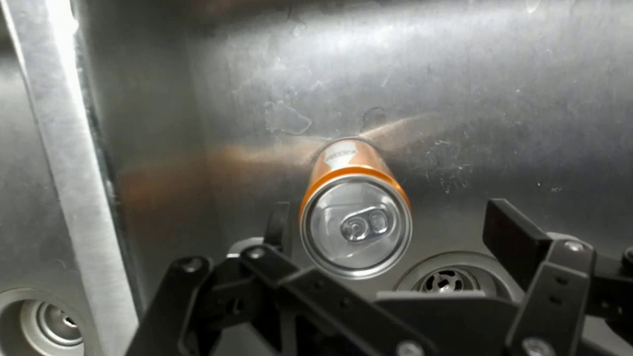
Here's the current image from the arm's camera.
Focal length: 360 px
### i need the depth for the divider at (74,173)
6.0 in

### In this picture, how far from the camera is the spot at pixel (93,77)?
5.9 in

### Straight-line distance, the spot at pixel (299,283) to the spot at pixel (534,221)?
9.8 in

### whether the spot at pixel (79,94) is farther from the viewer than the spot at pixel (299,283)
(yes/no)
yes

### Is the gap between the camera and the spot at pixel (574,88) smaller than 20 in? (yes/no)
yes

